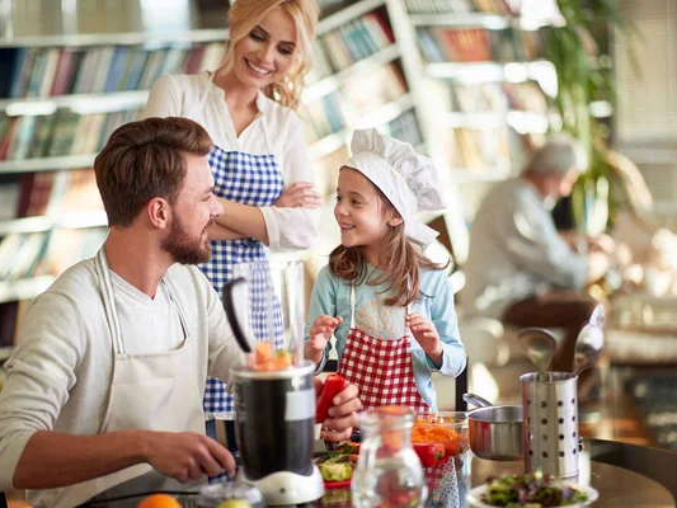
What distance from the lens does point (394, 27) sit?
6.00 m

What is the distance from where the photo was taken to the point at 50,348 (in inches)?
69.2

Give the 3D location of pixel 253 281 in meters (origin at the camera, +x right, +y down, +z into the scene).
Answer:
(-0.12, 0.04, 1.59)

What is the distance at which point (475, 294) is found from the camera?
5470 mm

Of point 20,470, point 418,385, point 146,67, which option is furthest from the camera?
point 146,67

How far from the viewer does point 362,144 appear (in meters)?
2.39

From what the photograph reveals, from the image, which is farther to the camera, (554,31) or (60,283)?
(554,31)

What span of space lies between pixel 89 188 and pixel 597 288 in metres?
2.87

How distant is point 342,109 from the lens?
579 cm

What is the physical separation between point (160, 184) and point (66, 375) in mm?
379

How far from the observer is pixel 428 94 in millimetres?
6304

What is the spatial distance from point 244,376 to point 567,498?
48cm

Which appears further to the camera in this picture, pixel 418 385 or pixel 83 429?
pixel 418 385

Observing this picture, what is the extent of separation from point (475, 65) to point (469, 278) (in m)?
1.64

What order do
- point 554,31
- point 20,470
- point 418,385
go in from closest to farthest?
point 20,470 < point 418,385 < point 554,31

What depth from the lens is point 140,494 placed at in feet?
5.48

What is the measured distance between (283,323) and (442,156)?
4623 mm

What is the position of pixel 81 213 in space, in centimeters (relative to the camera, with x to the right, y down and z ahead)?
(-127, -20, 540)

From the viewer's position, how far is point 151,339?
6.32ft

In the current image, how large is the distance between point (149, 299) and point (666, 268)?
4984 mm

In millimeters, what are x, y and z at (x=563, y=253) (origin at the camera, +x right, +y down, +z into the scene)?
(1140, -3, 5546)

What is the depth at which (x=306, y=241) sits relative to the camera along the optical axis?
2823mm

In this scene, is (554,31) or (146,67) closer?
(146,67)
